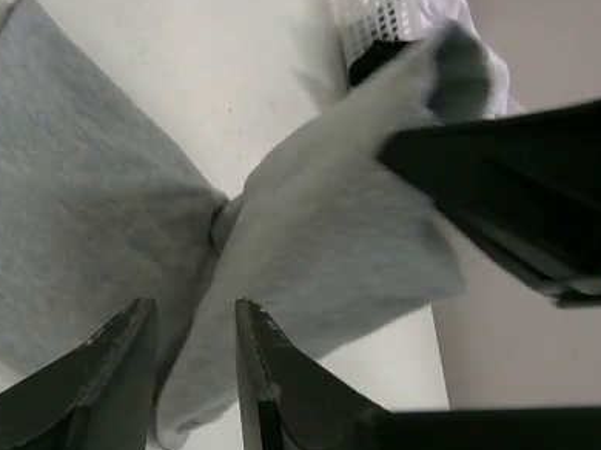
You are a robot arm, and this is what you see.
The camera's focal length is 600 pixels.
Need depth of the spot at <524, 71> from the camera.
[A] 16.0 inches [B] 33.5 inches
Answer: B
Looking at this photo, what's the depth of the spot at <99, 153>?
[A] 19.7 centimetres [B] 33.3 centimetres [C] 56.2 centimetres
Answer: B
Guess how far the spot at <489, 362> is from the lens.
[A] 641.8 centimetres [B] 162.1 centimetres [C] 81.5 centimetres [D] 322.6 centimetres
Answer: C
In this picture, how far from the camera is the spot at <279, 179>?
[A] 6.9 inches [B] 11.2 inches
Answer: B
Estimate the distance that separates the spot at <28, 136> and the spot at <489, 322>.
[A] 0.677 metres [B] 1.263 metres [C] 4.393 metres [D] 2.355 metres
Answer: A
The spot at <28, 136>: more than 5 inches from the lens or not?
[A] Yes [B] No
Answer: A
